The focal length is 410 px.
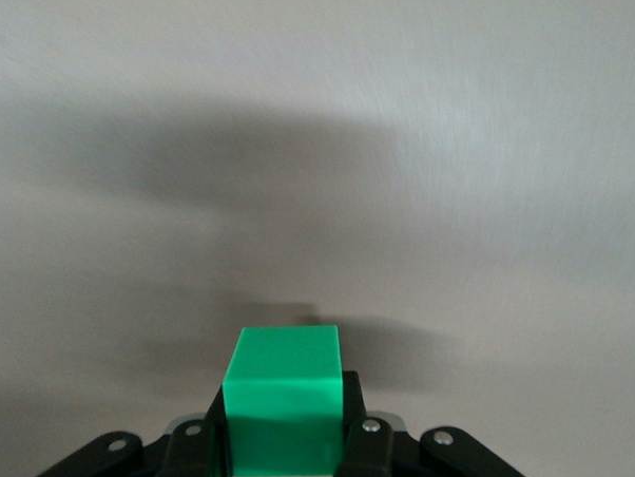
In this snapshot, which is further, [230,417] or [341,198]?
[341,198]

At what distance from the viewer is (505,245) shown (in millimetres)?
159

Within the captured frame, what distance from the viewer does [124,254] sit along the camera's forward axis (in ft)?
0.548

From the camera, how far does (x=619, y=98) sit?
5.68 inches

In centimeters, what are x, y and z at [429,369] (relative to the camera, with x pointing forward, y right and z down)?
(17.4, 4.8, 5.7)

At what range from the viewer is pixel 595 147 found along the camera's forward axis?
0.488 ft

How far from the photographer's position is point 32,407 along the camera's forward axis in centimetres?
18.8

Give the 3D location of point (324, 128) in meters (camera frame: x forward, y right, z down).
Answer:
(0.151, 0.003, -0.041)

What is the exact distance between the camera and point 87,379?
0.600 ft

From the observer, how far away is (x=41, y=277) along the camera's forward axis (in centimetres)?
17.1

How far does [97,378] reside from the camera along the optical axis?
18.2cm

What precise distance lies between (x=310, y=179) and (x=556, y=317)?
11.5cm

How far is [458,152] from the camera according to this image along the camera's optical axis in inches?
5.96

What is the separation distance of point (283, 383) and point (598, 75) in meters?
0.150

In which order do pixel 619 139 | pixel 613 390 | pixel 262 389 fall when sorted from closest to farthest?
pixel 262 389, pixel 619 139, pixel 613 390

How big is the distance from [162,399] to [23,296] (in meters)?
0.075

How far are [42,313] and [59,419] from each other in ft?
0.177

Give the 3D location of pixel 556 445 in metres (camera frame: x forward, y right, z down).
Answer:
(0.181, 0.108, 0.094)

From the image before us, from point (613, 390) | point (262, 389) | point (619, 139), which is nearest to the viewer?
point (262, 389)

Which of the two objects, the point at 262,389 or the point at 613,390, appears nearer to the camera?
the point at 262,389

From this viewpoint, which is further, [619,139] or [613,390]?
[613,390]

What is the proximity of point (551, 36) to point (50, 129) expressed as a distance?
0.186 meters

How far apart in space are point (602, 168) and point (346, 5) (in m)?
0.111
